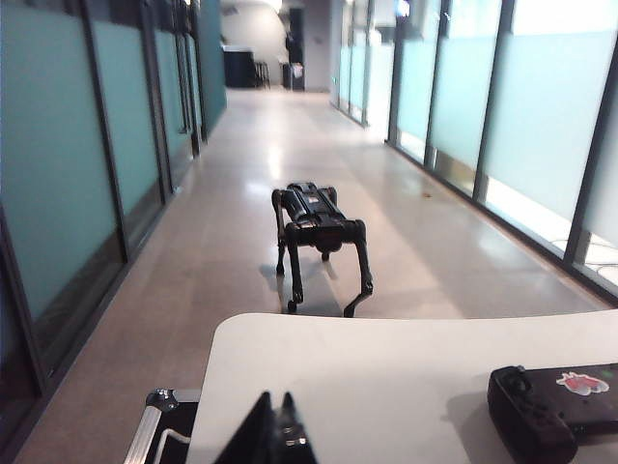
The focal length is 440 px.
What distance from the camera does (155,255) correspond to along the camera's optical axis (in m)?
2.37

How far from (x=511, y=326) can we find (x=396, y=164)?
12.677 feet

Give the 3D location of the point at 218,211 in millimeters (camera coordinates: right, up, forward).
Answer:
(-685, 152, 3041)

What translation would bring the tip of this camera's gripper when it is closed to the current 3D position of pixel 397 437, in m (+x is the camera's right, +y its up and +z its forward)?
(0.086, -0.158, 0.328)

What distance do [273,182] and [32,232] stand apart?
2481 millimetres

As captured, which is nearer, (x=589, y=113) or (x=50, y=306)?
(x=50, y=306)

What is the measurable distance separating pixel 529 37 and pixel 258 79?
15.160 feet

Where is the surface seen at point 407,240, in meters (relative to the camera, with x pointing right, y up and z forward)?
(0.538, -0.043, 2.625)

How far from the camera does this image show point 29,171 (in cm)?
132.1

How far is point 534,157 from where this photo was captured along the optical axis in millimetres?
2528

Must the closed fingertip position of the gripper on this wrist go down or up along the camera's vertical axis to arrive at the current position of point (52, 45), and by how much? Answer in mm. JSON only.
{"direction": "up", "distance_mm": 670}

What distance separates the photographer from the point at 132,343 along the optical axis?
166.7 cm

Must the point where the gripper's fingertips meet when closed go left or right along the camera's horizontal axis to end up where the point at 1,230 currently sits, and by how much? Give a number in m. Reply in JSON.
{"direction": "left", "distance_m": 0.804}

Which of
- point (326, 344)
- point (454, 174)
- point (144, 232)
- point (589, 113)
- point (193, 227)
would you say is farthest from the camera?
point (454, 174)

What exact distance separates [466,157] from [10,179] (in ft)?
9.57

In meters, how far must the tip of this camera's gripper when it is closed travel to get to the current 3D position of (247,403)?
0.39

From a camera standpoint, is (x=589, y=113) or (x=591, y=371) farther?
(x=589, y=113)

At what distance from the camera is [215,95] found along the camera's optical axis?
18.440 feet

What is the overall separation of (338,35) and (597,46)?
15.907 ft

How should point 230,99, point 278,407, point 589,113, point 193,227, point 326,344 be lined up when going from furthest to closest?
point 230,99 > point 193,227 > point 589,113 > point 326,344 > point 278,407

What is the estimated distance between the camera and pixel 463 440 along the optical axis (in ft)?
1.39

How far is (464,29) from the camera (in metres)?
3.28

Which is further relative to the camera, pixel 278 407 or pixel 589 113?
pixel 589 113

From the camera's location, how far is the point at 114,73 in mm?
2116

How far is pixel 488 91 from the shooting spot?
297.5 centimetres

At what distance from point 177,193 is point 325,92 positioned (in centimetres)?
411.6

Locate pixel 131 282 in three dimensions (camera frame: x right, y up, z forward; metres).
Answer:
(-0.886, -0.237, 2.102)
